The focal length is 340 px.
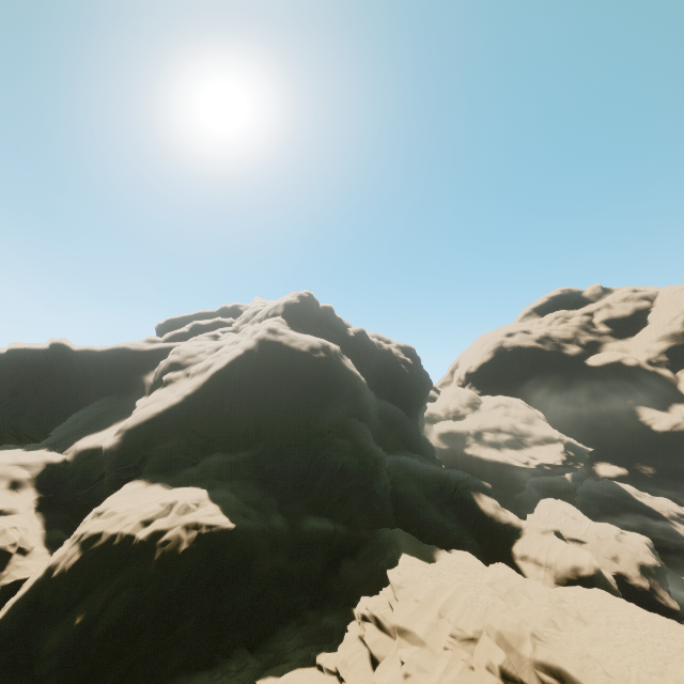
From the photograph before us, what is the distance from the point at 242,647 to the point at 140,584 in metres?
6.23

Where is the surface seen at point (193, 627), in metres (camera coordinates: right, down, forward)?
(-7.19, 13.88, 16.61)

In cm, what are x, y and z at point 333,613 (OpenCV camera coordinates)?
(-46, 1546, 1944)

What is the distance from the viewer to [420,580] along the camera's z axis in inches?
666

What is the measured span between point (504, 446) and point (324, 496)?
56.3 meters

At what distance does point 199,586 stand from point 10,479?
16133 mm

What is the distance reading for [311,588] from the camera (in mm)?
21766

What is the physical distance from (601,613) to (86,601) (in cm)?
2788

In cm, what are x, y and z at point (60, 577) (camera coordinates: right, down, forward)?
(-1384, 1158, 1681)

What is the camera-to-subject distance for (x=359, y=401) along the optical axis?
130ft

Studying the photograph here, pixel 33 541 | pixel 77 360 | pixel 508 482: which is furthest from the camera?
pixel 508 482

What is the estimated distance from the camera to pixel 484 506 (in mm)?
35750

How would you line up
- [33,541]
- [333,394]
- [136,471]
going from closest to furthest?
[33,541] → [136,471] → [333,394]

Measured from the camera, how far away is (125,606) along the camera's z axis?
15453 millimetres

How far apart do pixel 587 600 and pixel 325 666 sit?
17582mm

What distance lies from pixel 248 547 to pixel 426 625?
34.9 feet

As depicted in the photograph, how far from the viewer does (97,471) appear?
1032 inches

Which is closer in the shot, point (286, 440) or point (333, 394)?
point (286, 440)

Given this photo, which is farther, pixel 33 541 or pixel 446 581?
pixel 33 541

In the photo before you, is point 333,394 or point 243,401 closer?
point 243,401

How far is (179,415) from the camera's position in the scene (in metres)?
29.3

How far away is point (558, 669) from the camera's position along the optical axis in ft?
38.9

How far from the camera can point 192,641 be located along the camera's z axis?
1633cm
